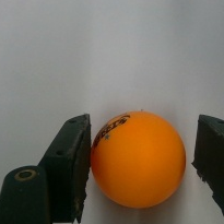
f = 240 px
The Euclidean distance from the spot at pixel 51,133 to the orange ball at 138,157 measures 6.9 centimeters.
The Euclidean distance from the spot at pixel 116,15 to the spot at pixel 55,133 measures 7.9 centimeters.
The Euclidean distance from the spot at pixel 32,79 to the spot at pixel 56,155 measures 8.2 centimeters.
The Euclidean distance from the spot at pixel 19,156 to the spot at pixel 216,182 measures 9.8 centimeters.
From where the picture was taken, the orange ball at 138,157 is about 7.4 centimeters away.
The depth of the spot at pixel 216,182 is 7.5 centimeters.
